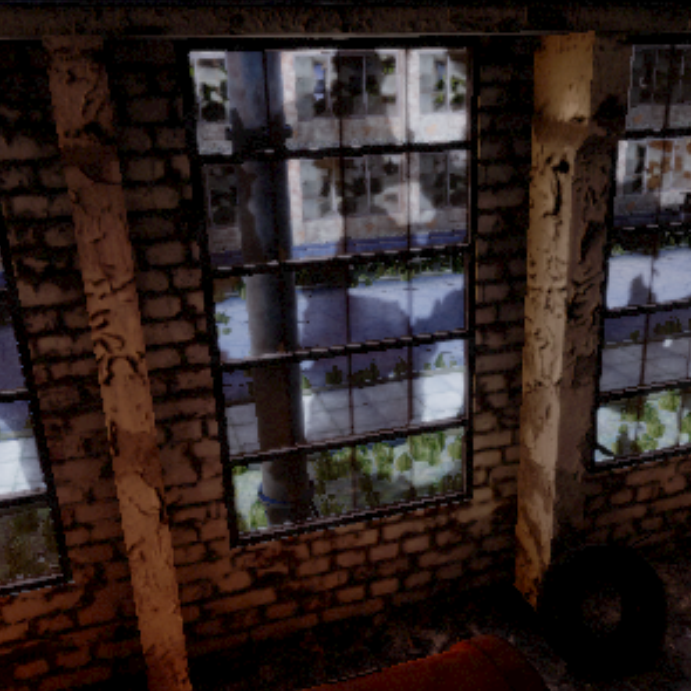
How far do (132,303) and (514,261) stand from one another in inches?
161

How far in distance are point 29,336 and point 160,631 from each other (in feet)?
10.1

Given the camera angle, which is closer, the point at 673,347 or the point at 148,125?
the point at 148,125

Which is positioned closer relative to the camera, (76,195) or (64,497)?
(76,195)

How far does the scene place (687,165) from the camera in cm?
3288

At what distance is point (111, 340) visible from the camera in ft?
20.9

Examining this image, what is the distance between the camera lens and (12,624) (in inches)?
305

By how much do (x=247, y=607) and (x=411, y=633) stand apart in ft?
6.35

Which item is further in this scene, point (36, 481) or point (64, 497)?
point (36, 481)

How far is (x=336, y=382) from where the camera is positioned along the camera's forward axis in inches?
682

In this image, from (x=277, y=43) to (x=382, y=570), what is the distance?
231 inches

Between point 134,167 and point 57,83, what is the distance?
1.32m

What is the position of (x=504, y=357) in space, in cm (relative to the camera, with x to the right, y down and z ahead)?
(182, 13, 846)

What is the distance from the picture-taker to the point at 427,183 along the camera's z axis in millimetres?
39081

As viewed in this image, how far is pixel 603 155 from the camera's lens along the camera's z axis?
714 cm

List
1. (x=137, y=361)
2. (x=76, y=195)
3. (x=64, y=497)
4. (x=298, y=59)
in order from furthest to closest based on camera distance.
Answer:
(x=298, y=59) → (x=64, y=497) → (x=137, y=361) → (x=76, y=195)

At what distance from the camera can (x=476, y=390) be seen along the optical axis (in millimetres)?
8483

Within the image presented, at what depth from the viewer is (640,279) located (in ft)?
82.6

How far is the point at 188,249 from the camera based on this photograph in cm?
710

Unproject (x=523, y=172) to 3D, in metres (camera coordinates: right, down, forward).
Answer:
(1.88, -1.83, 7.83)

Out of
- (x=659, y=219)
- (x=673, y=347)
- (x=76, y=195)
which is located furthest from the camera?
(x=659, y=219)

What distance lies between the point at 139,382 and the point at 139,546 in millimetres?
1616

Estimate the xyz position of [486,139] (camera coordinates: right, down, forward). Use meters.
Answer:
(1.44, -2.11, 7.60)
